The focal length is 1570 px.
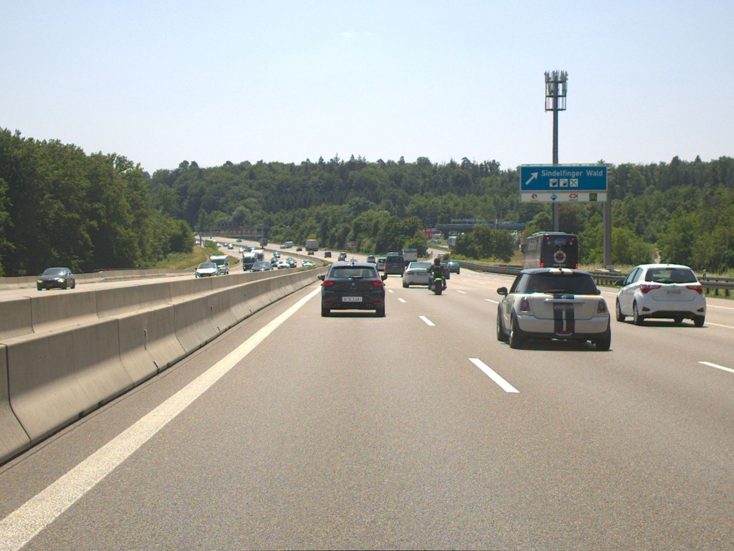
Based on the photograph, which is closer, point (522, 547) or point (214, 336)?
point (522, 547)

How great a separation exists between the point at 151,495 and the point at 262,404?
254 inches

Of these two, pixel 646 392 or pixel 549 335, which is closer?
pixel 646 392

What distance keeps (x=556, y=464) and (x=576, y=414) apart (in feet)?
12.5

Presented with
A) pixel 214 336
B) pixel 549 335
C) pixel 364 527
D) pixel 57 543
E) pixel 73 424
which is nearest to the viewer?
pixel 57 543

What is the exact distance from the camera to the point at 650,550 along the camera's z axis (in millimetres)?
8463

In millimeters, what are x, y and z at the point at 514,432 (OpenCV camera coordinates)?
(1312, 1392, 14010)

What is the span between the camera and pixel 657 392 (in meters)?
18.4

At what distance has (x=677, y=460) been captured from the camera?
12.1m

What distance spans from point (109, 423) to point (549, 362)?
10.5 m

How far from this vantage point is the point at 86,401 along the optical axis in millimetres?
14677

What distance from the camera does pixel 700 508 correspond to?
32.0 feet

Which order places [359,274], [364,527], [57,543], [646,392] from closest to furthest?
[57,543] < [364,527] < [646,392] < [359,274]

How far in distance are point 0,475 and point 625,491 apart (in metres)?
4.30

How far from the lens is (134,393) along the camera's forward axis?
56.9ft

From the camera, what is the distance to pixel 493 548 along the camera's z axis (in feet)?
27.4

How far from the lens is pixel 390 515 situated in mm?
9456

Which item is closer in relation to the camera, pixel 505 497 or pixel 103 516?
pixel 103 516

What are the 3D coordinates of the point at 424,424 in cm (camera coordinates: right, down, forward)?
(54, 138, 1466)

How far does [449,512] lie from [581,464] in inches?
95.1

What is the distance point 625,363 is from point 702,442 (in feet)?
32.3

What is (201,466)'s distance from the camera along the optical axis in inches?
456

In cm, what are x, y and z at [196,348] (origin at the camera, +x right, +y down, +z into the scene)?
(-264, 113, 2436)
